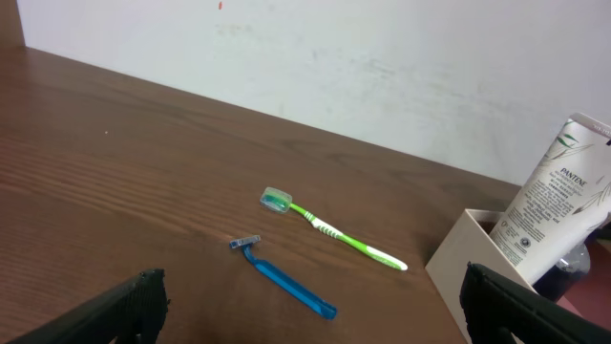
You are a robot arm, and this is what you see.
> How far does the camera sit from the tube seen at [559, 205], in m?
About 0.239m.
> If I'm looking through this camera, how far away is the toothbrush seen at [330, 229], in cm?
Looks like 36.4cm.
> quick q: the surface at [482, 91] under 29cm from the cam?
no
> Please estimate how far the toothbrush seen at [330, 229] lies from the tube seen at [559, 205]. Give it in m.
That's roughly 0.215m.
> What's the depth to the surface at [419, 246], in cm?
It's 39.8cm away.
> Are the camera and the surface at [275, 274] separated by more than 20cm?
yes
